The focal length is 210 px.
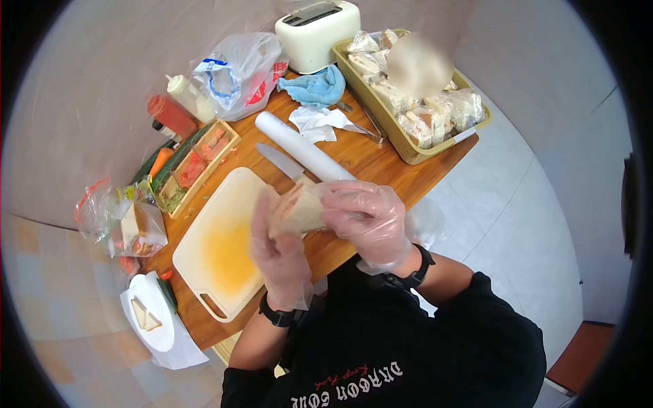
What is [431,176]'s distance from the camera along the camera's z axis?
415mm

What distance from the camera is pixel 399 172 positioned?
426 millimetres

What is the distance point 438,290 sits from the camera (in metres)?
0.290

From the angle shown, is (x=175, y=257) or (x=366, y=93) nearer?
(x=366, y=93)

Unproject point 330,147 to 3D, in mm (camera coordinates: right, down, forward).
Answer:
(27, -129, 456)

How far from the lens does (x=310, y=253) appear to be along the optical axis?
419mm

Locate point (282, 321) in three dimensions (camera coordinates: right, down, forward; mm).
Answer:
(-56, 180, 287)

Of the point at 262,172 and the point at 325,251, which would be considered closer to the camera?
the point at 325,251

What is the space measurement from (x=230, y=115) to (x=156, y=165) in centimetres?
30.6

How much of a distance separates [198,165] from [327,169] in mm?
317

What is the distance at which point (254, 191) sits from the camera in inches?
17.84

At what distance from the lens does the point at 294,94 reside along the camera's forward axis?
1.357 feet

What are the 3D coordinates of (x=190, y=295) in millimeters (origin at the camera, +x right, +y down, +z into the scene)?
(-333, 234, 436)

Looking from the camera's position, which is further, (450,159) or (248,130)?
(248,130)

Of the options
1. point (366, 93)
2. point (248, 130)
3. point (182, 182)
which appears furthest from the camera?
point (248, 130)

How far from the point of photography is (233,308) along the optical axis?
414 mm

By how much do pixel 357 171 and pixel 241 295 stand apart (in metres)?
0.374

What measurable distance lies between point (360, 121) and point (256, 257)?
38.0 centimetres

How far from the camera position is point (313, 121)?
0.396m

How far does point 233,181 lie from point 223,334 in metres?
0.385

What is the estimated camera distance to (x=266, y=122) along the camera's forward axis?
44.6cm

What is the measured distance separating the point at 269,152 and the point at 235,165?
0.312 feet

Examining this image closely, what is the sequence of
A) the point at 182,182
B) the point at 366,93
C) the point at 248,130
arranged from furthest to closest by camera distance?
the point at 248,130 → the point at 182,182 → the point at 366,93
